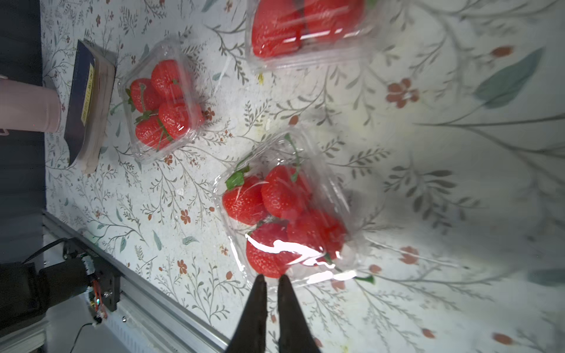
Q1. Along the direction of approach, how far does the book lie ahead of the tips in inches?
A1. 10.6 inches

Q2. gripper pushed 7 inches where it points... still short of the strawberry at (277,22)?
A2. No

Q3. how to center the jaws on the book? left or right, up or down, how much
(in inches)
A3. Left by 10.8 inches, then up by 3.3 inches

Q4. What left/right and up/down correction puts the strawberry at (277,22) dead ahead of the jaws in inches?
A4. Right by 0.0 inches, then up by 4.5 inches

